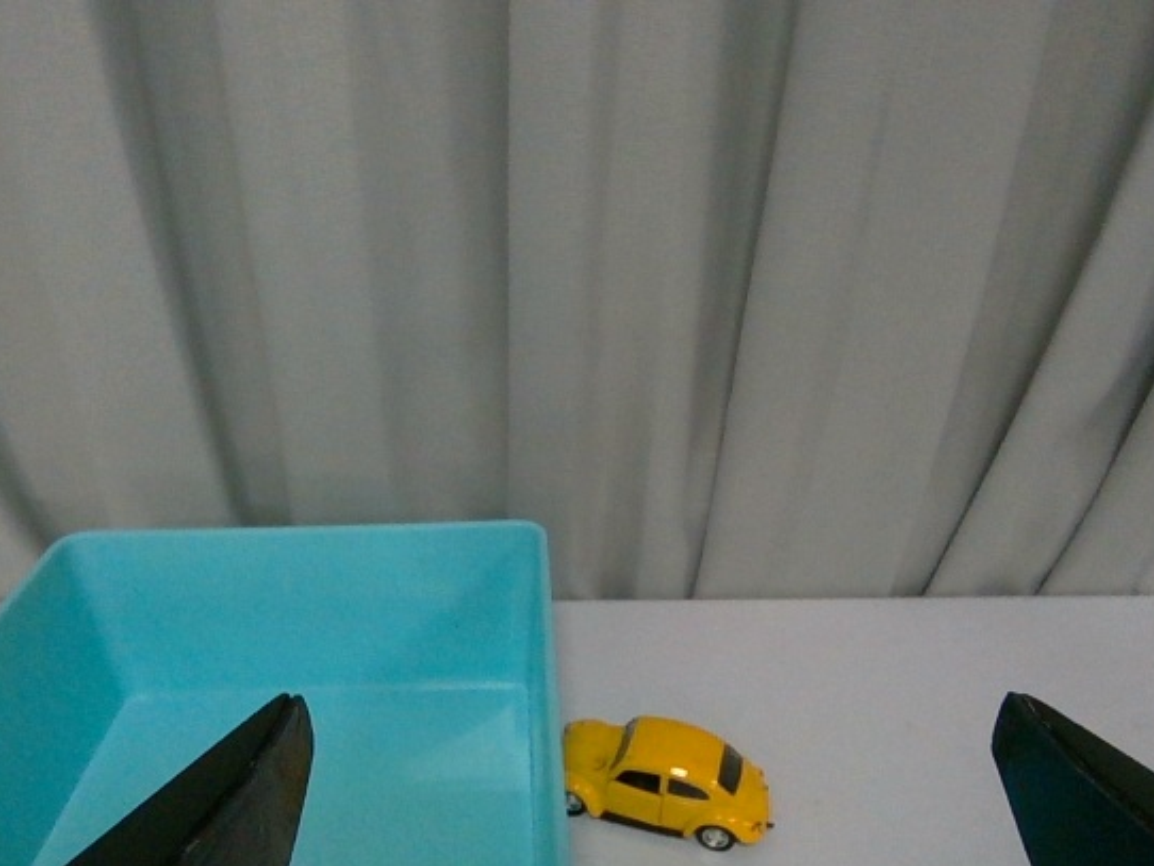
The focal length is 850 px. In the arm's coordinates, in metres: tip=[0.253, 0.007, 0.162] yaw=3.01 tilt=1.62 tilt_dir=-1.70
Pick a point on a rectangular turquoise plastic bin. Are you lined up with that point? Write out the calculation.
Rectangular turquoise plastic bin: pixel (141, 643)
Spot straight below the gripper: below the picture
Gap right in the picture ≈ -0.228 m
Gap up in the picture ≈ 0.287 m
Picture right, in the arm's axes = (cos(yaw), sin(yaw)) = (cos(3.01), sin(3.01)) = (-0.991, 0.131)
Picture up, in the arm's axes = (-sin(yaw), cos(yaw)) = (-0.131, -0.991)
Move = gap right · picture right + gap up · picture up = -0.228 · (-0.991, 0.131) + 0.287 · (-0.131, -0.991) = (0.188, -0.314) m
New position = tip + move = (0.253, 0.007) + (0.188, -0.314) = (0.441, -0.307) m
Length of the move = √(0.188² + (-0.314)²) = 0.366 m
Lined up (within 0.02 m)? 0.366 ≥ 0.02, so no
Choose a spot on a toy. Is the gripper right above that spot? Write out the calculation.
Toy: pixel (656, 775)
Spot straight below the gripper: below the picture
Gap right in the picture ≈ 0.038 m
Gap up in the picture ≈ 0.204 m
Picture right, in the arm's axes = (cos(yaw), sin(yaw)) = (cos(3.01), sin(3.01)) = (-0.991, 0.131)
Picture up, in the arm's axes = (-sin(yaw), cos(yaw)) = (-0.131, -0.991)
Move = gap right · picture right + gap up · picture up = 0.038 · (-0.991, 0.131) + 0.204 · (-0.131, -0.991) = (-0.064, -0.197) m
New position = tip + move = (0.253, 0.007) + (-0.064, -0.197) = (0.189, -0.190) m
Length of the move = √((-0.064)² + (-0.197)²) = 0.207 m
Lined up (within 0.02 m)? 0.207 ≥ 0.02, so no
